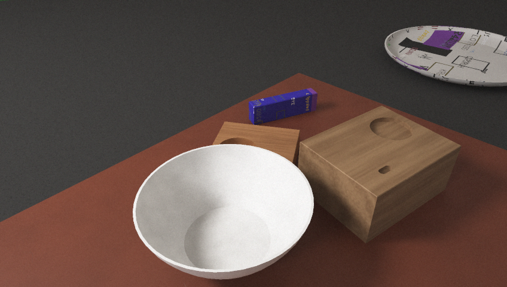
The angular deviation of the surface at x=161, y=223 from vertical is 34°.
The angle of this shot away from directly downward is 54°.
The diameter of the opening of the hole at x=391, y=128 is 33 mm.
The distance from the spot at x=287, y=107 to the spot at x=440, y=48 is 299 mm.
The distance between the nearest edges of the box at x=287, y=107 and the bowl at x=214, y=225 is 99 mm.
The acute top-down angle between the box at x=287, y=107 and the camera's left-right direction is 23°.
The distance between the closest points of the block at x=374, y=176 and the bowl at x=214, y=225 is 22 mm.
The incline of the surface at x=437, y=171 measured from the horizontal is 90°.
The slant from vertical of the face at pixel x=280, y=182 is 30°.
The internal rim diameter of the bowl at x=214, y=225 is 111 mm.
